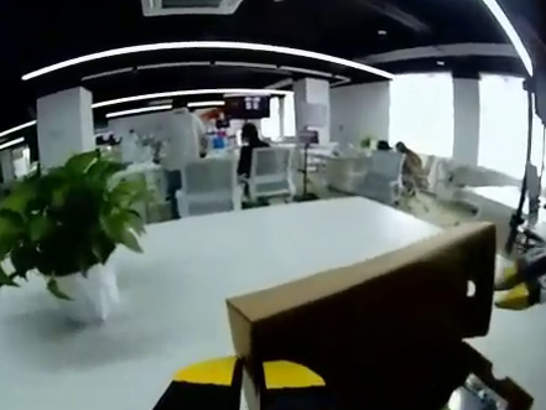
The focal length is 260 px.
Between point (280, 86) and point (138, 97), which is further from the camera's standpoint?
point (280, 86)

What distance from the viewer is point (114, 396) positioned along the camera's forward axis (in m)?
0.247

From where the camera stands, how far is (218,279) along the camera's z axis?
0.582 meters

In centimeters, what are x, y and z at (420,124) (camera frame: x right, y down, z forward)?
(287.7, -162.9, 437.6)

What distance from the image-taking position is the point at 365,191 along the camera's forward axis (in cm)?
307.9

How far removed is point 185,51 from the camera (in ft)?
12.729

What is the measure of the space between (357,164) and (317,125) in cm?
76.1

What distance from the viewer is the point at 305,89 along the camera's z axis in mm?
5318

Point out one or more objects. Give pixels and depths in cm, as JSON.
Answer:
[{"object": "potted plant", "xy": [71, 221], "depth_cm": 33.4}]

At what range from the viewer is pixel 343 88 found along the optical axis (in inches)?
227.91

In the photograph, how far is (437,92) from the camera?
3.903 m

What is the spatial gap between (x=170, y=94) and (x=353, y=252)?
6.291 meters

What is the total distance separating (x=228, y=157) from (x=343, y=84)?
4.965 m

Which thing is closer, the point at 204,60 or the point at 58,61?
the point at 58,61

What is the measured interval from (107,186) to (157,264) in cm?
29.0

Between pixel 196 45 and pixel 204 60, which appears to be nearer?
pixel 196 45

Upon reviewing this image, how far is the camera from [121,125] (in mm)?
5375

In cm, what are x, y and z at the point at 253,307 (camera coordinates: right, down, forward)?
(-0.8, 4.6, 11.1)
